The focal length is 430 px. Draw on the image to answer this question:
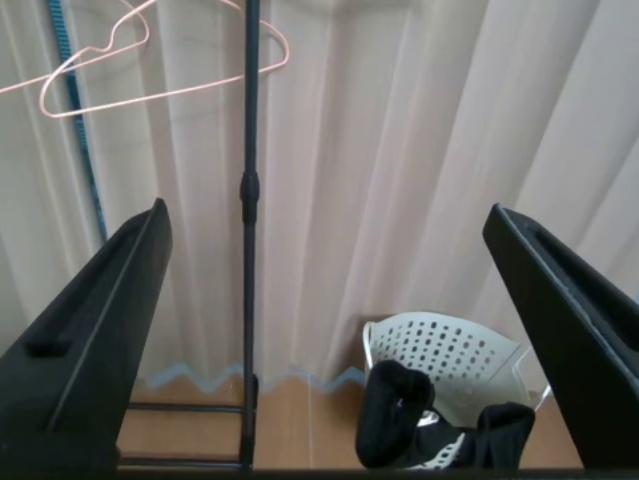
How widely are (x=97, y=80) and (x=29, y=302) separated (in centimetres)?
65.7

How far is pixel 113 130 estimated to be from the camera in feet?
2.796

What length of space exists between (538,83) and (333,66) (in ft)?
1.287

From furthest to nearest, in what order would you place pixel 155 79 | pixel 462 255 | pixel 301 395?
pixel 301 395
pixel 462 255
pixel 155 79

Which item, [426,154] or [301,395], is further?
[301,395]

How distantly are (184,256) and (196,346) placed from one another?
0.341 m

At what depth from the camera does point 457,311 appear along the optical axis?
127.5 cm

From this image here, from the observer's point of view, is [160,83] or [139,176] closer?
[160,83]

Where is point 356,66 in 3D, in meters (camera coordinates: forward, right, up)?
(0.819, 0.068, 0.328)

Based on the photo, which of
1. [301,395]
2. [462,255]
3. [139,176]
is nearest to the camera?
[139,176]

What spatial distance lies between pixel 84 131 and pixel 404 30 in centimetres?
64.3

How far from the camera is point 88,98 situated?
79.6 centimetres

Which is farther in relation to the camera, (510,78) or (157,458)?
(157,458)

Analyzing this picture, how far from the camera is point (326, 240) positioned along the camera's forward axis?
3.597ft

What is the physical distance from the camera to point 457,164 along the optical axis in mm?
952

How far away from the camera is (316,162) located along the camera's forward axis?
978 millimetres

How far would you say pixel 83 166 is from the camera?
35.12 inches

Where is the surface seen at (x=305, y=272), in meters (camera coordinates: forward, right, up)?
(1.193, -0.040, -0.089)

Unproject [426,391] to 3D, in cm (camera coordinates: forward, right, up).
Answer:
(99.0, 24.1, -34.1)

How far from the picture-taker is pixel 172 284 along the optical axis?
1.150 m

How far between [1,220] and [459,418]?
1360mm

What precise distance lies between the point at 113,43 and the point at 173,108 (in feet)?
0.489

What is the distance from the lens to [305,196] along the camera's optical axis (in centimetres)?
103.1
